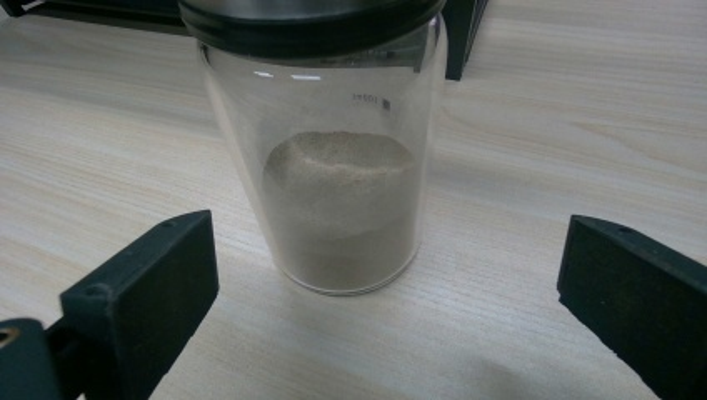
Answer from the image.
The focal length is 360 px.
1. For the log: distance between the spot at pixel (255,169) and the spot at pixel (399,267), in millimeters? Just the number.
67
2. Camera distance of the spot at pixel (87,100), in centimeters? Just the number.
23.6
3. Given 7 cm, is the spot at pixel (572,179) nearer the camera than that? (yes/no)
No
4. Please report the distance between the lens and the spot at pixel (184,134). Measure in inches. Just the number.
8.1
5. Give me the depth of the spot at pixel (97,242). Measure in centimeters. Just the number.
15.6
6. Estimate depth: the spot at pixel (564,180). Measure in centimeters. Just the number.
16.9
